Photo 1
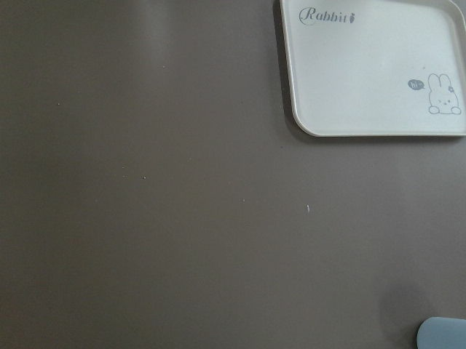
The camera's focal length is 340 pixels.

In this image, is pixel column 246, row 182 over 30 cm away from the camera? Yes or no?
Yes.

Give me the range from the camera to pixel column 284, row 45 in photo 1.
43.8 cm.

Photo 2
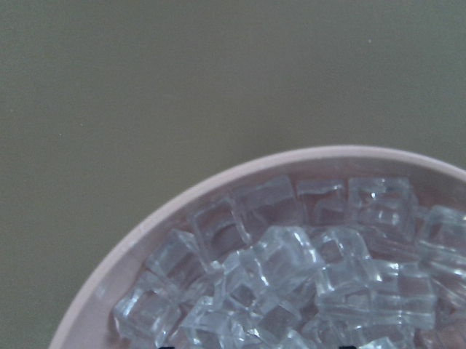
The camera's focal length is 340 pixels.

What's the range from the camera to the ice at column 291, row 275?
16.4 cm.

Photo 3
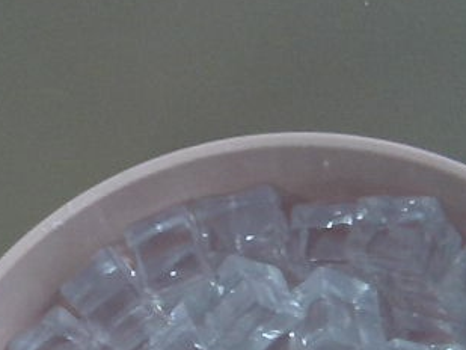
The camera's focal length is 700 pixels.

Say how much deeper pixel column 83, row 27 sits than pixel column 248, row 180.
7.4 cm.

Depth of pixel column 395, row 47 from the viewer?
27.8 cm.

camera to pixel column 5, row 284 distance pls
17.1 cm.

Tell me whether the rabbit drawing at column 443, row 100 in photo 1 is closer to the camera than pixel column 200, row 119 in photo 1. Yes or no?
No.

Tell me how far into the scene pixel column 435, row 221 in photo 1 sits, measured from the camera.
45.2 cm.

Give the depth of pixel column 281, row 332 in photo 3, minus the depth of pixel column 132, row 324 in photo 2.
4.1 cm.

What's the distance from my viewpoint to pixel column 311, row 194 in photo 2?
18.4 cm.

